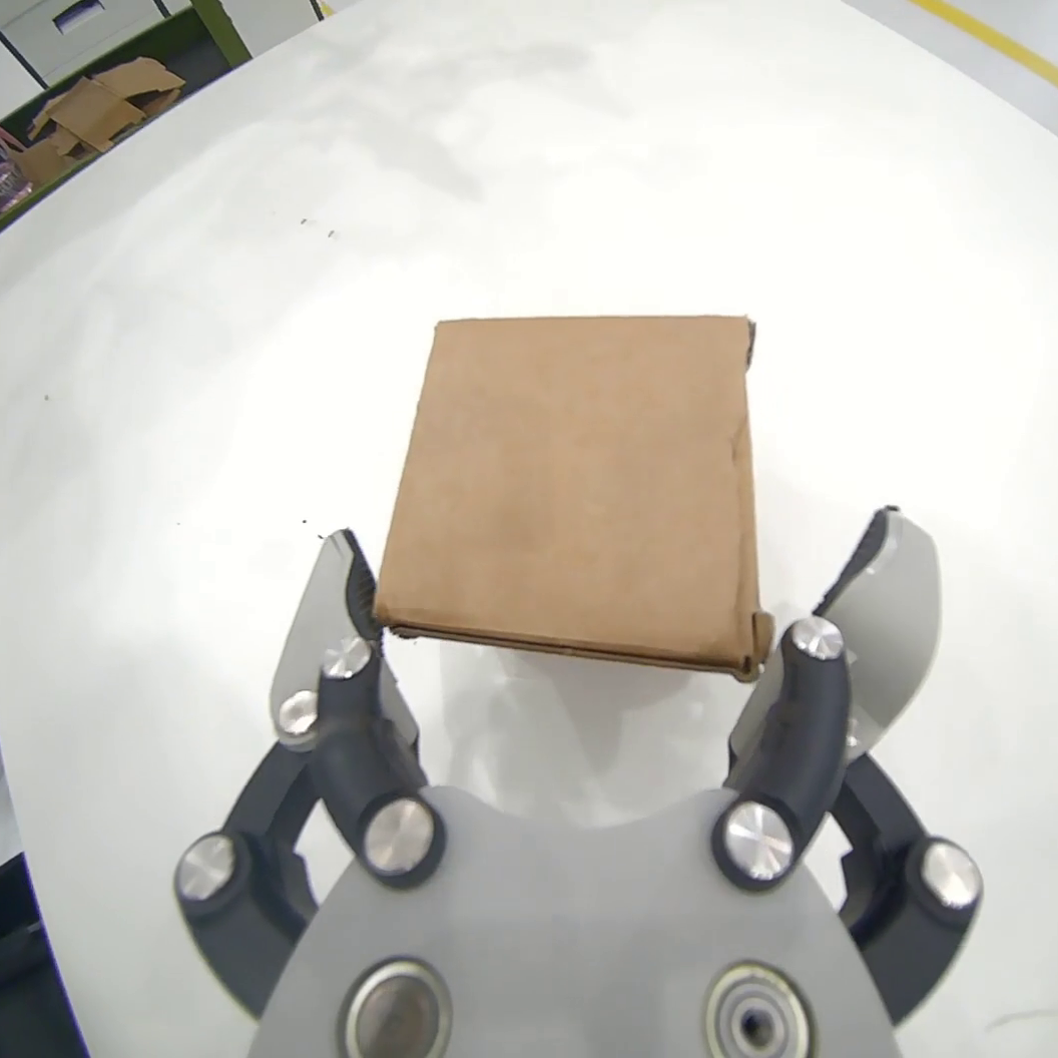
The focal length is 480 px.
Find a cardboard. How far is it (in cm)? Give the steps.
Position in the image: (573, 505)
Edges: (407, 454), (754, 500)
Apparent size = √((754 - 407)² + (500 - 454)²) = 350 px
Physical size ≈ 7.8 cm
Distance = focal length · physical size / apparent size = 480 · 7.8 / 350 = 10.7 cm
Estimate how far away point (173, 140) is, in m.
0.302
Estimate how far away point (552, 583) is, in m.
0.097
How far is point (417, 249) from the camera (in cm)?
24.0
